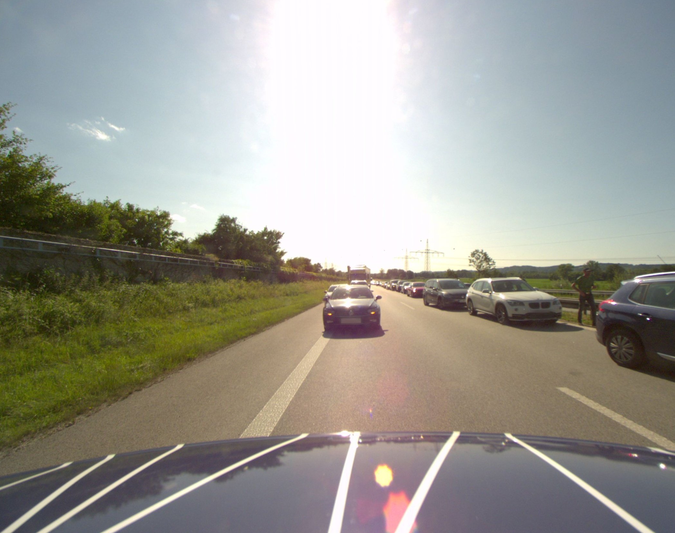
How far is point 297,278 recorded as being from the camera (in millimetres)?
40130

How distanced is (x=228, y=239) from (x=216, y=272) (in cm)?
745

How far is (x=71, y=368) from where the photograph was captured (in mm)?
6329

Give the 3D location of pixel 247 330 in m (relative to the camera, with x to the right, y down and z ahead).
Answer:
(-3.19, 2.37, 10.82)

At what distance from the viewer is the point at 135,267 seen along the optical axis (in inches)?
470

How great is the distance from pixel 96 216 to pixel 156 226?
13.1 ft

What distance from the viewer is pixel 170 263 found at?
13.9 m

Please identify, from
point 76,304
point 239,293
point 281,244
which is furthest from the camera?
point 281,244

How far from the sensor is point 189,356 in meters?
6.83

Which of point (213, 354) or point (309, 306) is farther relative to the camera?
point (309, 306)

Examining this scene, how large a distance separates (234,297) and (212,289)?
147cm

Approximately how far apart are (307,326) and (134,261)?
683 cm

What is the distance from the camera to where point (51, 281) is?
336 inches

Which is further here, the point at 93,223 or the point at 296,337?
the point at 93,223

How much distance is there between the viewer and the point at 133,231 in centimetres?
1428

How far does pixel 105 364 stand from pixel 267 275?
20.5 m

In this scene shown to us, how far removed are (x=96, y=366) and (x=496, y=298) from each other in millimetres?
11235

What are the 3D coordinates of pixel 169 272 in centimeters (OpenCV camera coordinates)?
(-753, 32, 1389)

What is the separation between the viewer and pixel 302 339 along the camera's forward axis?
350 inches

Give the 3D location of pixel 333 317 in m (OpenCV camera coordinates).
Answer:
(-0.07, 1.59, 9.08)

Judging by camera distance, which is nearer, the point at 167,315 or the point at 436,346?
the point at 436,346

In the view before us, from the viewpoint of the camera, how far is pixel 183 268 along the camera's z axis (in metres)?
14.9

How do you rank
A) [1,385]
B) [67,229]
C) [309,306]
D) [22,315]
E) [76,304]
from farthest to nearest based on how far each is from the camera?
[309,306]
[67,229]
[76,304]
[22,315]
[1,385]
